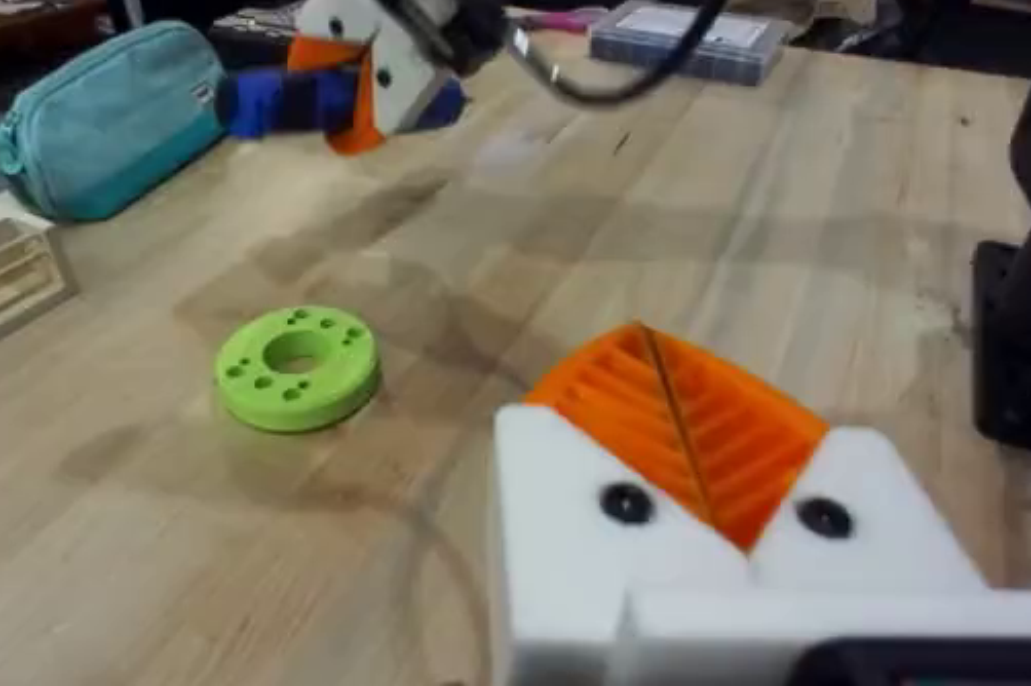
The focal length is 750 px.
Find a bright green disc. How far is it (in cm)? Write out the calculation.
Position in the image: (296, 360)
Edge pixels: (216, 368), (378, 368)
Size in the image = 378 - 216 = 162 px
Physical size ≈ 8.8 cm
Depth = focal length * physical size / size in the image = 750 * 8.8 / 162 = 40.7 cm
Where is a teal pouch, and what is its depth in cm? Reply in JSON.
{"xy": [105, 128], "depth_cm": 57.1}
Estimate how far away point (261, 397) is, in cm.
38.6
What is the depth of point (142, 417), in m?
0.406
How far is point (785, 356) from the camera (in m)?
0.442
